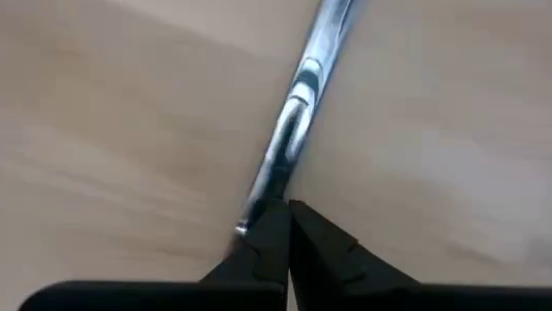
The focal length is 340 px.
Q1. Distance from point (454,173) to point (539,159) (centimetres)? No need to be exact.
A1. 3

Q2. Distance from point (391,191) to point (24,163) (centimetres)? No need to be exact.
A2. 12

Q3. Distance from point (119,197) to point (372,262) (centimetres)? No need to be exact.
A3. 8

